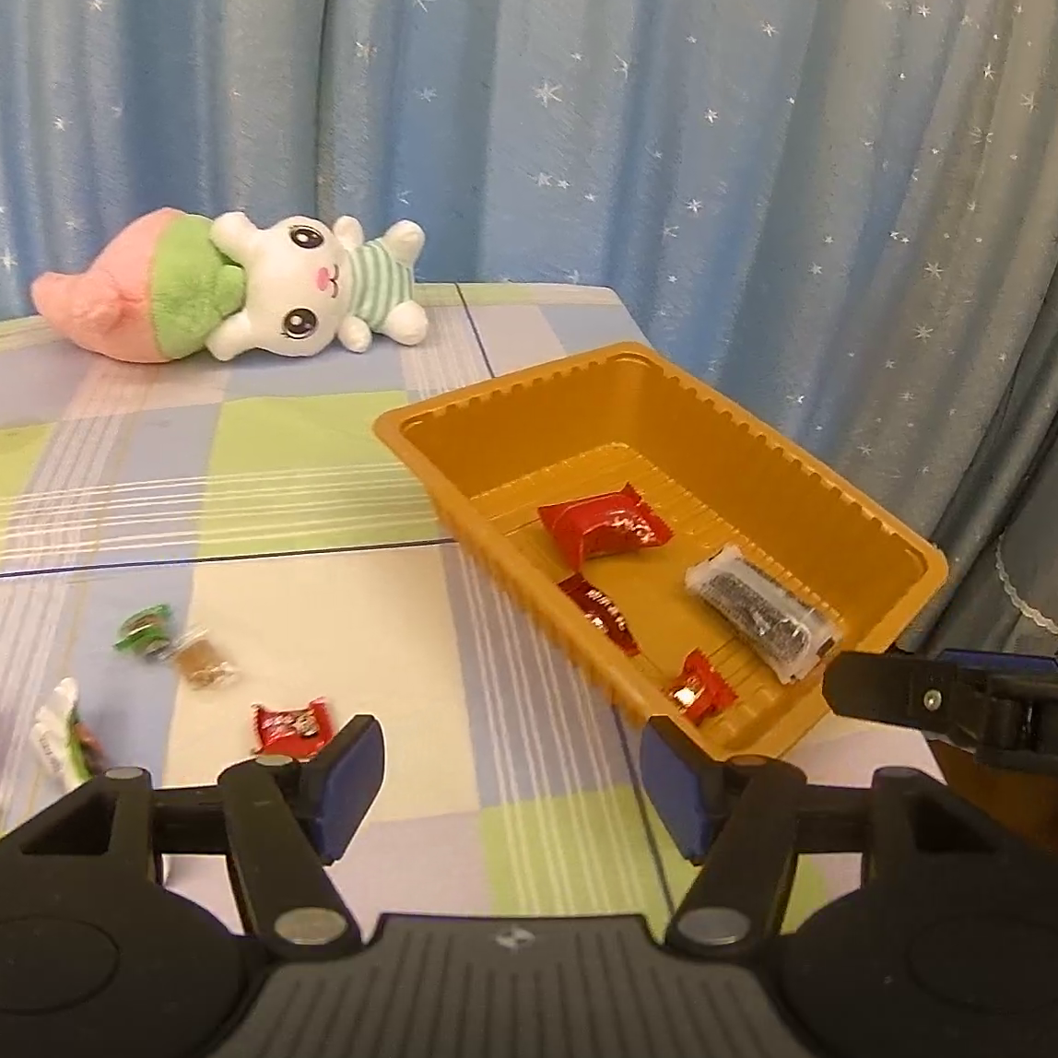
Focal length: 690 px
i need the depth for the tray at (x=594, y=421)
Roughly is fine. 0.47 meters
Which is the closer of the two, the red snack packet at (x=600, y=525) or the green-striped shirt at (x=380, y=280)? the red snack packet
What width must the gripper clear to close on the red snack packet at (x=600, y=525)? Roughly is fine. 0.03 meters
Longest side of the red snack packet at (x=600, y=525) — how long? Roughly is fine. 0.06 meters
